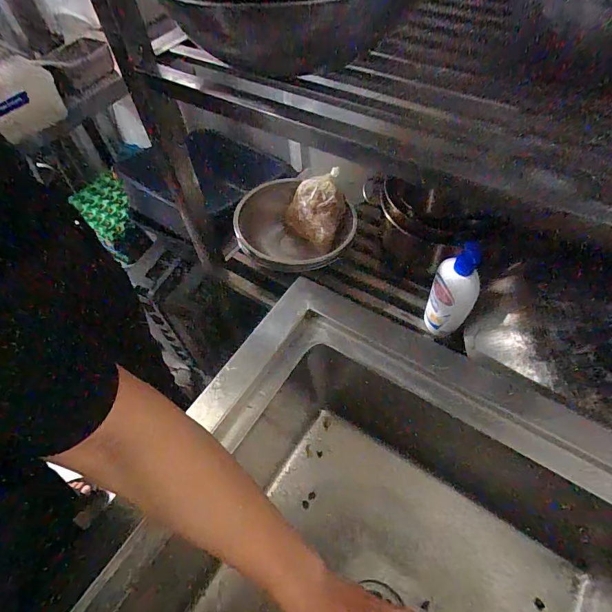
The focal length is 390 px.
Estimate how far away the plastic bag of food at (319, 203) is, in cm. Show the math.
Endpoints: (338, 167), (308, 242)
Actual span: about 17.7 cm
Span in pixels = sqrt((338 - 308)^2 + (242 - 167)^2) = 81 px
Depth = focal length * actual span / span in pixels = 390 * 17.7 / 81 = 85.2 cm
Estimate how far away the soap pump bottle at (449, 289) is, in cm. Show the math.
Endpoints: (469, 242), (441, 337)
Actual span: about 17.0 cm
Span in pixels = sqrt((469 - 441)^2 + (337 - 242)^2) = 99 px
Depth = focal length * actual span / span in pixels = 390 * 17.0 / 99 = 67.0 cm
